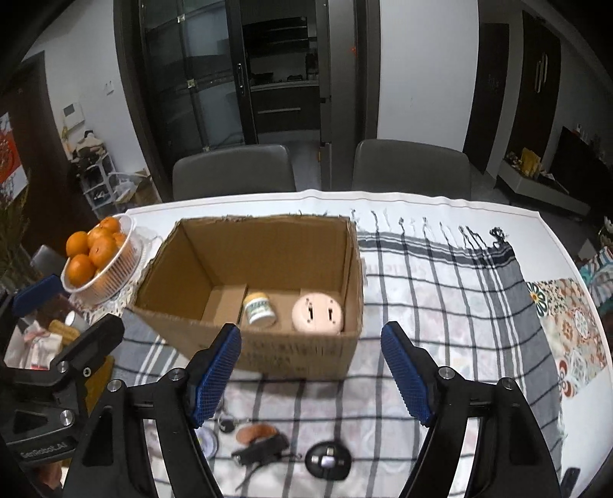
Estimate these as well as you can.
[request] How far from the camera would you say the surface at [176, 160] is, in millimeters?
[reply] approx. 1418 mm
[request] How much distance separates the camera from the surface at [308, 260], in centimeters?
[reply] approx. 32.1 cm
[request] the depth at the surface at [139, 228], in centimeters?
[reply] approx. 54.4 cm
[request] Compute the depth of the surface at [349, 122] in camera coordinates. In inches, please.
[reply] approx. 52.2 in
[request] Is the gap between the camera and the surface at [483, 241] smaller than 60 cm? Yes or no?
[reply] yes
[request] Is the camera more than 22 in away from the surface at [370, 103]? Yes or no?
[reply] yes
